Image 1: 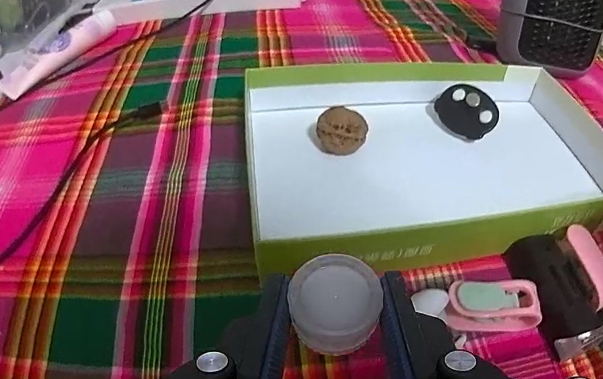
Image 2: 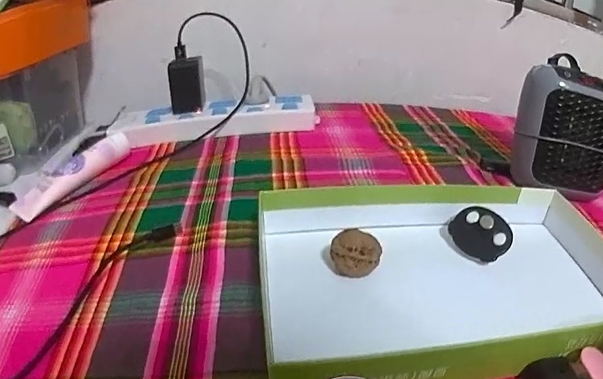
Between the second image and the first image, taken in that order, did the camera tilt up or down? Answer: down
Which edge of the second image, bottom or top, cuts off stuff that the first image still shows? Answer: bottom
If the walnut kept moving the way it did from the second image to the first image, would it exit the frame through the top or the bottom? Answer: the top
